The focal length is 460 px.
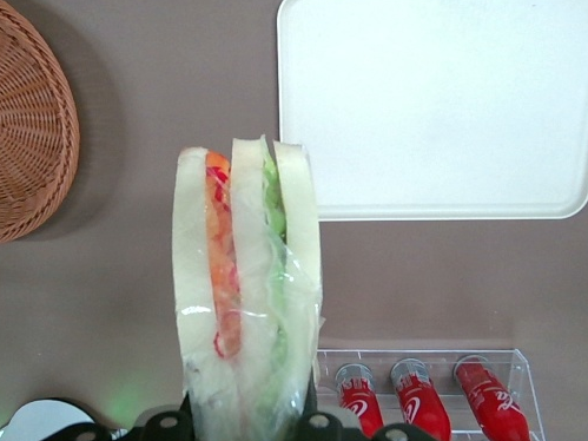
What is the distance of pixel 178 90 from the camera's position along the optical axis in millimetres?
547

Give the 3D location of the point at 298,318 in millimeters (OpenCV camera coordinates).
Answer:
(2, 33, 151)

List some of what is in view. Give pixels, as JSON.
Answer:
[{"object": "single clear-wrapped sandwich", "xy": [248, 315]}]

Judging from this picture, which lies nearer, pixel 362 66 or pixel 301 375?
pixel 301 375

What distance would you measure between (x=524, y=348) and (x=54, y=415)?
676 millimetres

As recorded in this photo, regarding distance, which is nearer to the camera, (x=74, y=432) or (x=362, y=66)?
(x=74, y=432)

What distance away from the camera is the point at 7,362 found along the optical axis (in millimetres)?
663

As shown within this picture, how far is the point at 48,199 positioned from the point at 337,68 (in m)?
0.368

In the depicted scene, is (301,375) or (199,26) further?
(199,26)

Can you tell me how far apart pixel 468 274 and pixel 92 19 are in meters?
0.556

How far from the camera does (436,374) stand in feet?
2.111

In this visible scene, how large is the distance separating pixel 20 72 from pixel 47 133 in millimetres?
73

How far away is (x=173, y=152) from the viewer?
568 millimetres

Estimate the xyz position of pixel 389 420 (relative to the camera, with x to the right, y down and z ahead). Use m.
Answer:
(0.139, 0.291, 0.654)

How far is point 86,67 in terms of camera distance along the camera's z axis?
0.543 m

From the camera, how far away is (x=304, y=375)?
0.142 m

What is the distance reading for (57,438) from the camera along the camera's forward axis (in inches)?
4.14

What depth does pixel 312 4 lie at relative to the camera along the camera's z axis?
0.515m
